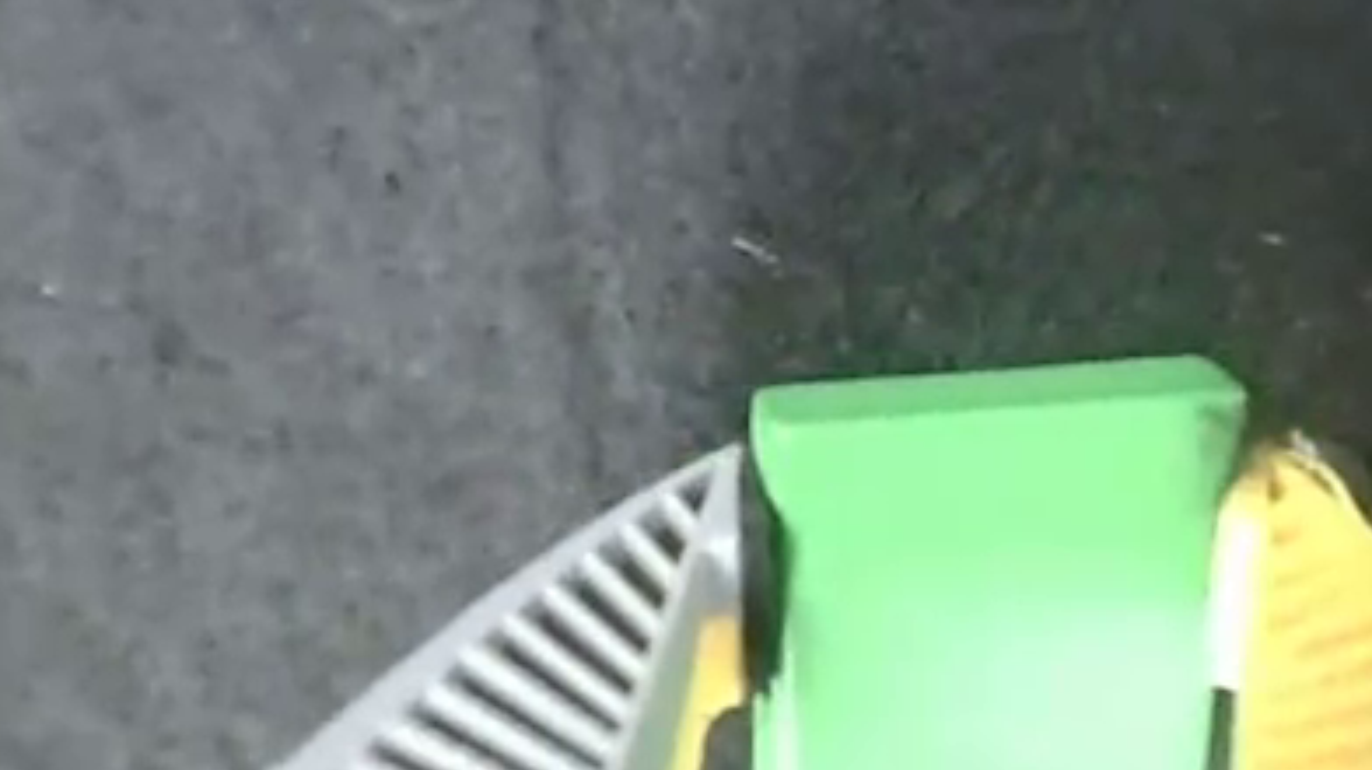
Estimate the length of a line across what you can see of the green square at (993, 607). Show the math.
Physical size ≈ 3.5 cm
Opposite edges: (764, 621), (1208, 594)
Apparent size = √((1208 − 764)² + (621 − 594)²) = 445 px
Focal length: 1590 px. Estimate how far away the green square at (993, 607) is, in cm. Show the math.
Depth = focal length × physical size ÷ apparent size = 1590 × 3.5 ÷ 445 = 12.5 cm
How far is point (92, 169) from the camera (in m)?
0.128
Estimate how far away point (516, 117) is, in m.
0.129
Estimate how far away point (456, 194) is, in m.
0.130
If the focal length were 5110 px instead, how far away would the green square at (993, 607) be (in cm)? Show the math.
Depth = focal length × physical size ÷ apparent size = 5110 × 3.5 ÷ 445 = 40.2 cm
